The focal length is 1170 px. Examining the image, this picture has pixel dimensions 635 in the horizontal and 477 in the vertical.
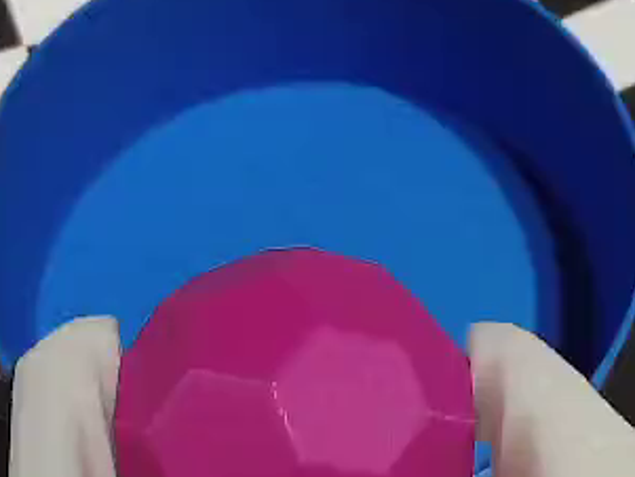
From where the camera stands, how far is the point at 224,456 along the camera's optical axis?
0.340ft

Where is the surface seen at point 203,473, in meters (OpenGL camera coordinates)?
(-0.011, -0.022, -0.104)

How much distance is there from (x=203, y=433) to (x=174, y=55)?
0.114m

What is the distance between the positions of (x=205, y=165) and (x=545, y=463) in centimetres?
13.1

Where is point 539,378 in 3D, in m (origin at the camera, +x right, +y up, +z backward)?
(0.020, -0.013, -0.105)

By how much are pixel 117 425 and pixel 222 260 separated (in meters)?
0.093

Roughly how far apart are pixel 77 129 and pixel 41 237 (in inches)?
0.78

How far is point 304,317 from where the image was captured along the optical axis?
10.9 centimetres

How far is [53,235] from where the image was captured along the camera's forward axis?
0.205 metres

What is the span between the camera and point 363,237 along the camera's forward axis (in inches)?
8.10

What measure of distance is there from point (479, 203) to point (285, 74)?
0.045 metres

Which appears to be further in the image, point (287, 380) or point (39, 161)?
point (39, 161)

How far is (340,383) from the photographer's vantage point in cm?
10.5

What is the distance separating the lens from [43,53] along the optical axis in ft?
0.585

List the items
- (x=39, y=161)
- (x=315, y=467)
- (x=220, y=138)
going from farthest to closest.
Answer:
(x=220, y=138), (x=39, y=161), (x=315, y=467)

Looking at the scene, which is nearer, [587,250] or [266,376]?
[266,376]

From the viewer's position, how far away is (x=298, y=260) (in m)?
0.118

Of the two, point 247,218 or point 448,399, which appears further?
point 247,218

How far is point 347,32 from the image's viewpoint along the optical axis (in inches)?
8.29

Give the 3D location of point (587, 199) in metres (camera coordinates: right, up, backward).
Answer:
(0.045, 0.006, -0.190)

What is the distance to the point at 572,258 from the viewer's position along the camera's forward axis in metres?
0.199

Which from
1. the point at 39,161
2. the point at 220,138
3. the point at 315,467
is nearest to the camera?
the point at 315,467

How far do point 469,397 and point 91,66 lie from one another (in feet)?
0.348
